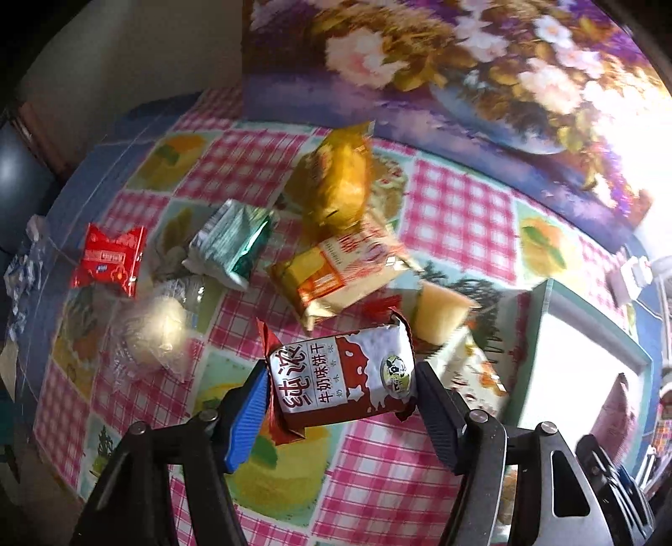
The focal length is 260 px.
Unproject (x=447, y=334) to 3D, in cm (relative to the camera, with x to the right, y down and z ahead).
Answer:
(7.3, 2.7, 16.5)

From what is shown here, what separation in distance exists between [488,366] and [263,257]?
196 millimetres

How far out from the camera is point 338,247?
0.171 metres

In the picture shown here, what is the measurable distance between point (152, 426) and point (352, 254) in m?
0.217

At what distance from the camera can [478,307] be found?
0.195 m

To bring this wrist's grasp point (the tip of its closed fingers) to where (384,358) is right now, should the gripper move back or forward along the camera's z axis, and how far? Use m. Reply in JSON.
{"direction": "back", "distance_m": 0.021}

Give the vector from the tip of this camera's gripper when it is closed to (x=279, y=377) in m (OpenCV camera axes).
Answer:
(-0.026, 0.001, -0.024)

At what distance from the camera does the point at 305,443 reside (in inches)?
6.30

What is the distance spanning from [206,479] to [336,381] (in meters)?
0.070

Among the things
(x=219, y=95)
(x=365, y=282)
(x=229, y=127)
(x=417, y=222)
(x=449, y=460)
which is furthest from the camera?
(x=219, y=95)

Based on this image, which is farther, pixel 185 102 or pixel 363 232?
pixel 185 102

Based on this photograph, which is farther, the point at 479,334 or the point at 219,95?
the point at 219,95

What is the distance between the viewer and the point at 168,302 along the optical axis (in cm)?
15.7

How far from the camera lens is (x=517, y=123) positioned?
17.9 centimetres

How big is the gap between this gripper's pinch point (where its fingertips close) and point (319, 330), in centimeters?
5.9

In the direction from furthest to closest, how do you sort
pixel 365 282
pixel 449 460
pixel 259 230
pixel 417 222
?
pixel 417 222
pixel 259 230
pixel 365 282
pixel 449 460

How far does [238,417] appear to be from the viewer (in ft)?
0.241

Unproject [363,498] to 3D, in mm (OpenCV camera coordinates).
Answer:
(17, 148, 146)

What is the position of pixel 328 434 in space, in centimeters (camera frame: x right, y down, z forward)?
(-0.8, 9.7, 16.3)

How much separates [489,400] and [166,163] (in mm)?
430

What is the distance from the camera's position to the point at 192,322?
175 millimetres

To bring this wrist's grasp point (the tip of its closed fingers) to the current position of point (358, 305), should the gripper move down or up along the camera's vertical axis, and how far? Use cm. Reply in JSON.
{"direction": "up", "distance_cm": 2.7}

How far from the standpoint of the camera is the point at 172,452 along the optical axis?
0.058 metres

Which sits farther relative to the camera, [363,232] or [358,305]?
[358,305]

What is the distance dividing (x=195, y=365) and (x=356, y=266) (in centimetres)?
14.5

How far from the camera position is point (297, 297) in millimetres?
161

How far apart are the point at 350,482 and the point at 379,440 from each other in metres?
0.039
